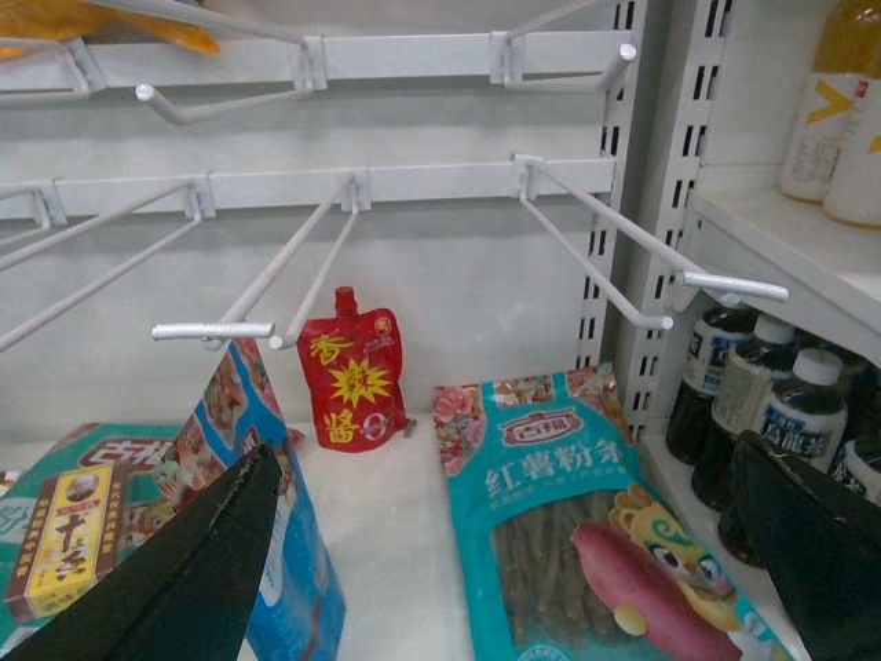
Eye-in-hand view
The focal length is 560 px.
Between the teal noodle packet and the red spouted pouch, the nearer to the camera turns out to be the teal noodle packet.
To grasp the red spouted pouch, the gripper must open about 92 millimeters.
